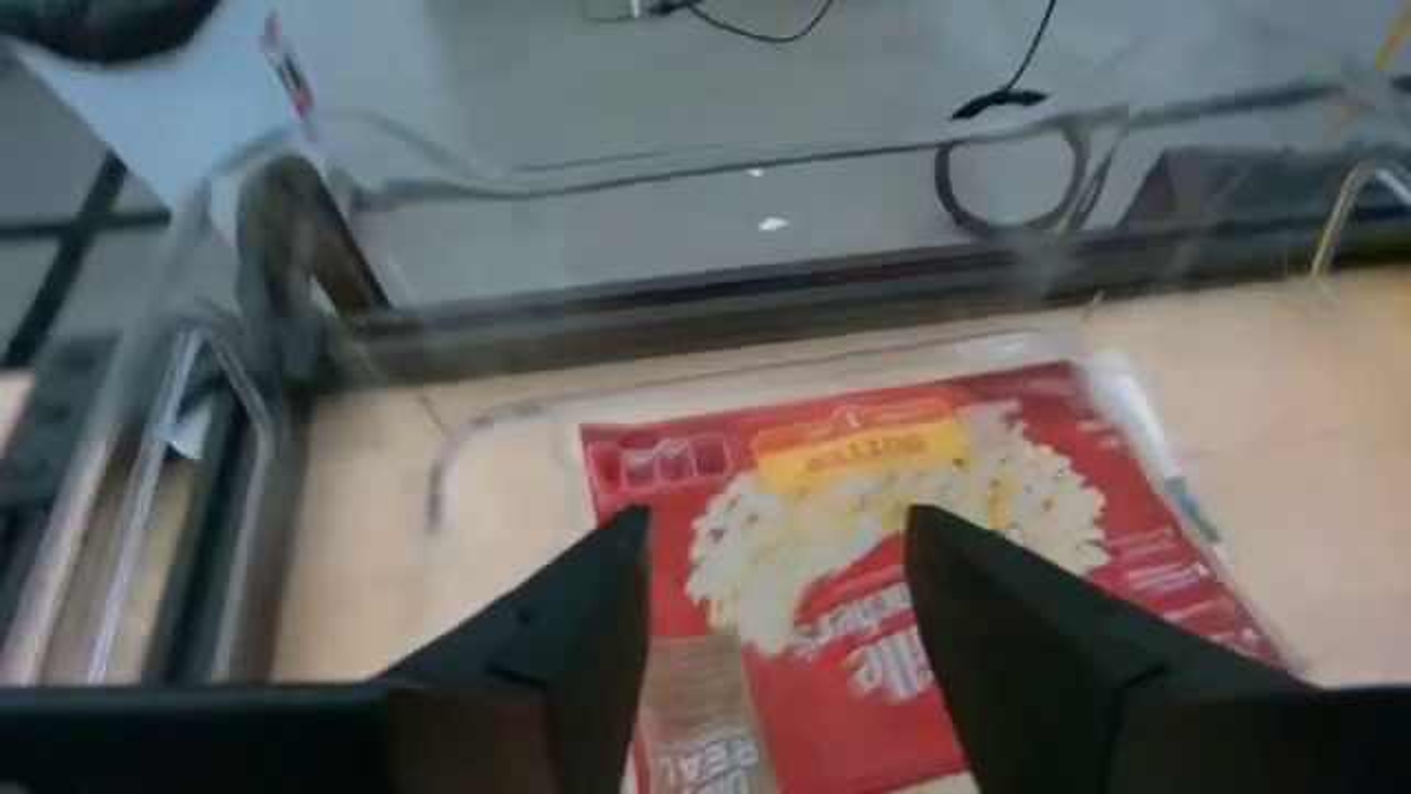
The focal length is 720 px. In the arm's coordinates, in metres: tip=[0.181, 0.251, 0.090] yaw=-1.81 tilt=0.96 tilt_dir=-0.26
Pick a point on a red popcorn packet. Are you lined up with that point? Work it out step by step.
Red popcorn packet: pixel (790, 695)
Where the gripper would land if lowered vertically: (746, 671)
Gap right in the picture ≈ 0.011 m
Gap up in the picture ≈ -0.007 m
Picture right, in the arm's axes = (cos(yaw), sin(yaw)) = (cos(-1.81), sin(-1.81)) = (-0.237, -0.972)
Picture up, in the arm's axes = (-sin(yaw), cos(yaw)) = (0.972, -0.237)
Move = gap right × picture right + gap up × picture up = 0.011 × (-0.237, -0.972) + (-0.007) × (0.972, -0.237) = (-0.009, -0.009) m
Target = tip + move = (0.181, 0.251) + (-0.009, -0.009) = (0.172, 0.242) m
Distance to move = √((-0.009)² + (-0.009)²) = 0.013 m
Lined up (within 0.02 m)? 0.013 < 0.02, so yes
